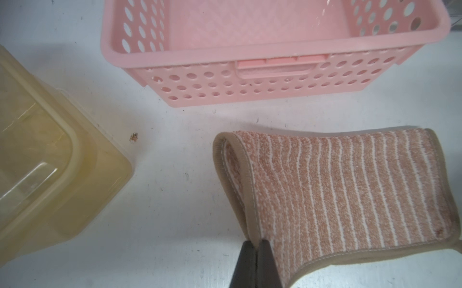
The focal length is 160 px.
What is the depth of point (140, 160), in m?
0.181
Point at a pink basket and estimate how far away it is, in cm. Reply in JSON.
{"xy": [209, 51], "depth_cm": 12.0}
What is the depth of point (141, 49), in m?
0.169
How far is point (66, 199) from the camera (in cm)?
12.3
